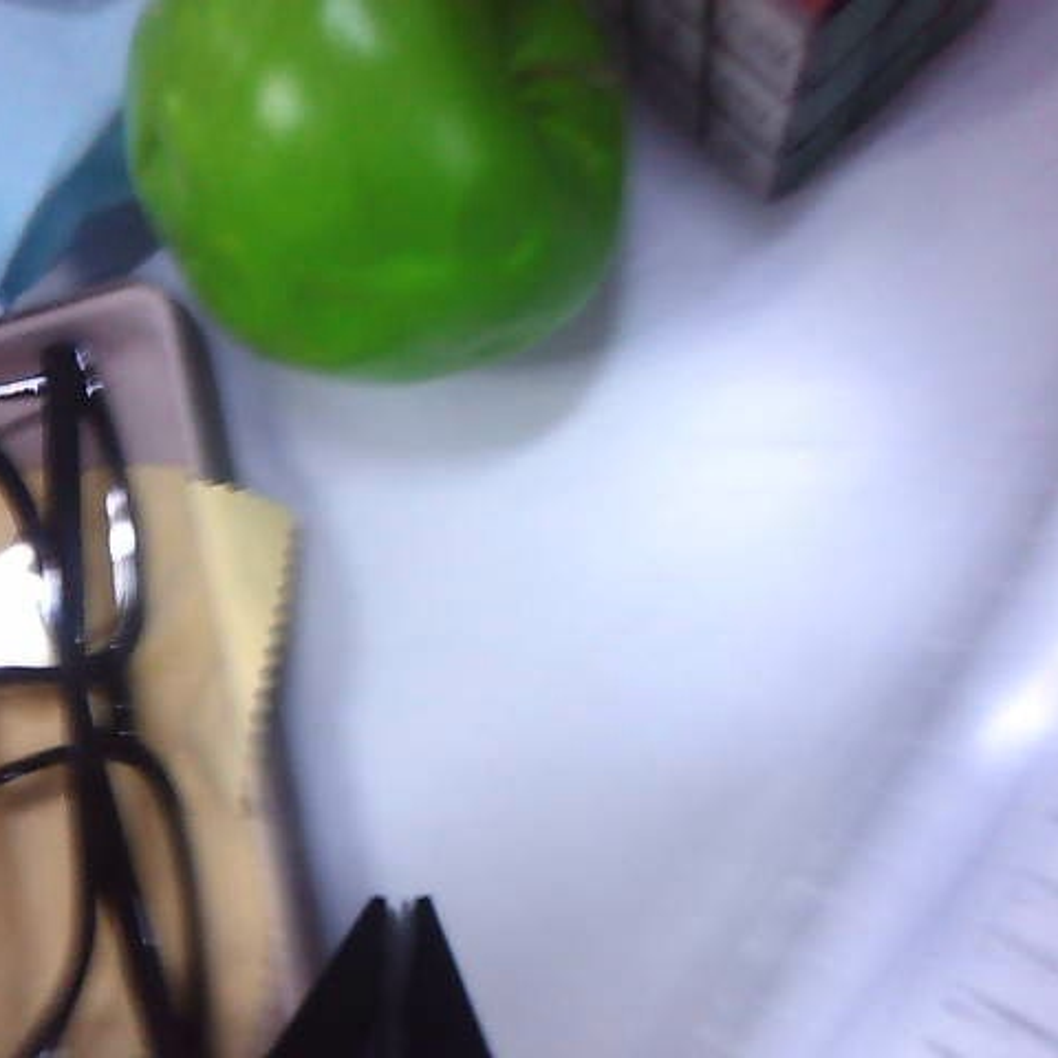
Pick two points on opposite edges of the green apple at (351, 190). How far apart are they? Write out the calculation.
Physical size ≈ 7.4 cm
Edge pixels: (137, 190), (622, 190)
Apparent size = 622 - 137 = 485 px
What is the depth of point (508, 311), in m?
0.150
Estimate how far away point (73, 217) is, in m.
0.193
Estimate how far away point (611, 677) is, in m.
0.184
